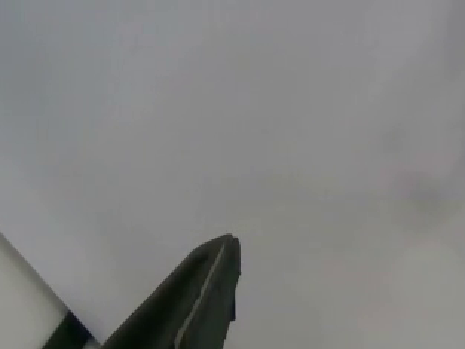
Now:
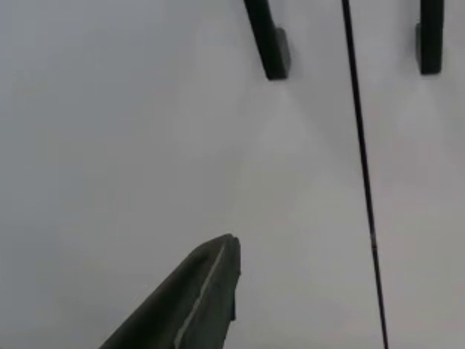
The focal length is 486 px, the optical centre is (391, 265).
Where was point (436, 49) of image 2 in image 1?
out of view
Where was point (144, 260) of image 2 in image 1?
[282, 313]
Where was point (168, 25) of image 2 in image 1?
[401, 100]
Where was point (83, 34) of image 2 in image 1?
[312, 97]
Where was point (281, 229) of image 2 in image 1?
[434, 310]
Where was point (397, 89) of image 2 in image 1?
out of view
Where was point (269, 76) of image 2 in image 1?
out of view
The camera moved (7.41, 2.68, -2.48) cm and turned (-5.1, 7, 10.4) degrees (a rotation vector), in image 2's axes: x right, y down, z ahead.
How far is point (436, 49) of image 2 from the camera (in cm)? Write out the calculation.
Same point in image 1: out of view, so can't triangulate
Depth by eye ~ 24.0 cm
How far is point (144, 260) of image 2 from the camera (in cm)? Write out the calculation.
Same point in image 1: (282, 313)
Lens distortion: small
Without the rotation = (282, 313) rotated by (5.1, -7, -10.4) degrees = (226, 296)
Shift in x = 226 - 144 = 82 px
Pixels from centre = 226 - 391 = -165 px
Depth = (focal length * move right - pixels from centre * move ahead) / shift = (486 * 7.41 - (-165) * (-2.48)) / 82 = (3601.26 - 409.2) / 82 = 3192.06 / 82 = 38.9 cm
